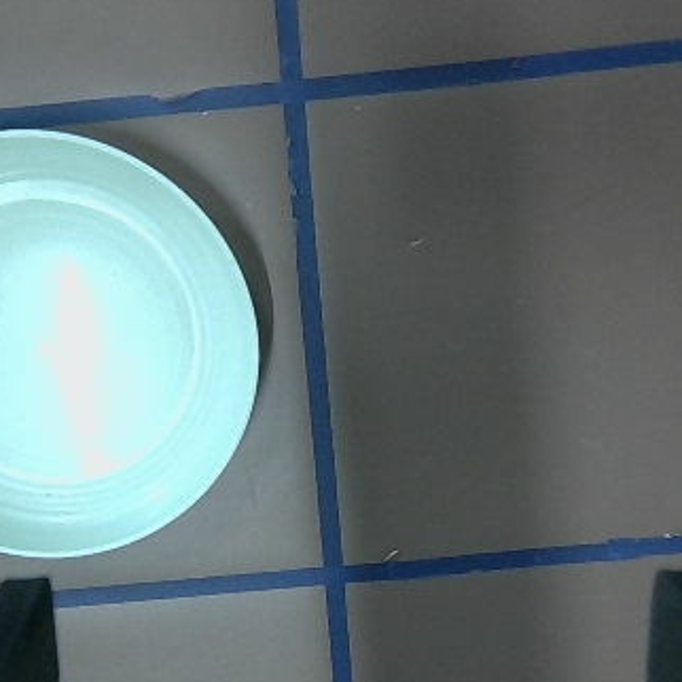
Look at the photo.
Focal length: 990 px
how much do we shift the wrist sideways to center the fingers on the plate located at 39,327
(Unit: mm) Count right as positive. -131
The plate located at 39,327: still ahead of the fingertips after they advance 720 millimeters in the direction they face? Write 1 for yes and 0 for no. 0
